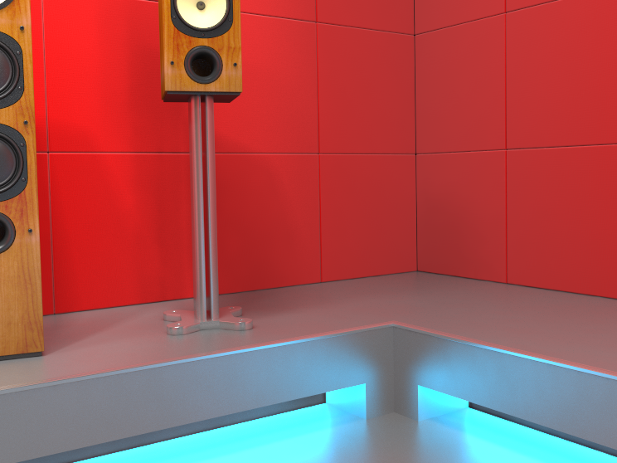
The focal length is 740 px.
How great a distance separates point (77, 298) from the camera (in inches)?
92.7

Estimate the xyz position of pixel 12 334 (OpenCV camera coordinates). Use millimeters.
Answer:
(-685, 239, 1743)

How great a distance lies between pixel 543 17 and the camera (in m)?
2.51

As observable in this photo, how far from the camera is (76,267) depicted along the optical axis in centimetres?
235

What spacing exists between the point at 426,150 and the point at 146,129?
3.90ft

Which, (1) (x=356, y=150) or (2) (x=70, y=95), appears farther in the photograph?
(1) (x=356, y=150)

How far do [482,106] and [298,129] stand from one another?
709mm

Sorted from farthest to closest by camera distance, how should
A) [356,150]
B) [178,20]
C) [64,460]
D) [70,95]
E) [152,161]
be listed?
[356,150] → [152,161] → [70,95] → [178,20] → [64,460]

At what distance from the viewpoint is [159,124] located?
2470mm

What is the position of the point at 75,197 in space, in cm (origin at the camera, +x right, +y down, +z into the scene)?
(-73, -11, 233)

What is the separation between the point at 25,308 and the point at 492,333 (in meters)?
1.15

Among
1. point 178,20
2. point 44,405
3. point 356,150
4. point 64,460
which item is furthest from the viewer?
point 356,150

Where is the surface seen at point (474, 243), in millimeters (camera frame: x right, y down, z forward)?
(650, 47, 2850)

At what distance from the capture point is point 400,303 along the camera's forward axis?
237cm

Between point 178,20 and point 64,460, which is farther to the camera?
point 178,20

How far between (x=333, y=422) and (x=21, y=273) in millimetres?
881

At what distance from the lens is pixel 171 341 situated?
190cm

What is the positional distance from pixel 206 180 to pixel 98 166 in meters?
0.52

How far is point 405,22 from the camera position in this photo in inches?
119

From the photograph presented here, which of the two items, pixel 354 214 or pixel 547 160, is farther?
pixel 354 214

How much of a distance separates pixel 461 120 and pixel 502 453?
149 cm

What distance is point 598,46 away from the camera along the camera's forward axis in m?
2.34

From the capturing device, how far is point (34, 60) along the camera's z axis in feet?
7.36
